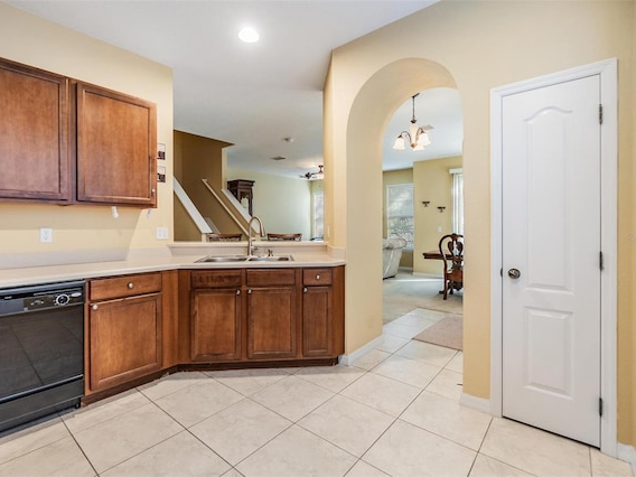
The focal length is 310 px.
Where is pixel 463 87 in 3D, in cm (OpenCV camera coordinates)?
(97, -101, 210)

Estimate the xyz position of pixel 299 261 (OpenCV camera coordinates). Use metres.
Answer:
(-0.17, 0.20, 2.69)

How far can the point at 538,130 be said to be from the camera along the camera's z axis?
1.84 m

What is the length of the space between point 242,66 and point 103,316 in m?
2.54

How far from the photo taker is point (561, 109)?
1773 mm

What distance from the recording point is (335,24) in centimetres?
244

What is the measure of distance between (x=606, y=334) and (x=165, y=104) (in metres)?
3.75

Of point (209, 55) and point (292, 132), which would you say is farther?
point (292, 132)

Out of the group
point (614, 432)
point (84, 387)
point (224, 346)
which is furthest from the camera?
point (224, 346)

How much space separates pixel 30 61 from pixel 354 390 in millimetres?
3418

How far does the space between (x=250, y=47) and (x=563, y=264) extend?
9.41ft

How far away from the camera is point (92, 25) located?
7.77 ft

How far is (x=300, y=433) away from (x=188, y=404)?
2.73 feet

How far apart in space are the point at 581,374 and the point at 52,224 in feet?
12.0

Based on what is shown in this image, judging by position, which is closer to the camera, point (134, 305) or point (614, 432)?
point (614, 432)

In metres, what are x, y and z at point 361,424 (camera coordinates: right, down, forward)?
(0.26, 1.14, 1.90)

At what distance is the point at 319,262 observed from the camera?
2.61 m

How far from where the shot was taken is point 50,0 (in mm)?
2114

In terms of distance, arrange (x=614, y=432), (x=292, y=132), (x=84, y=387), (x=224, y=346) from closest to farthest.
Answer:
(x=614, y=432), (x=84, y=387), (x=224, y=346), (x=292, y=132)

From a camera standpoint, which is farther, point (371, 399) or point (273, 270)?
point (273, 270)

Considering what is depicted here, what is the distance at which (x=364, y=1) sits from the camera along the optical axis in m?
2.21

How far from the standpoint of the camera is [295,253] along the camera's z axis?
10.8 ft

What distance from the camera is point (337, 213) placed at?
9.33ft
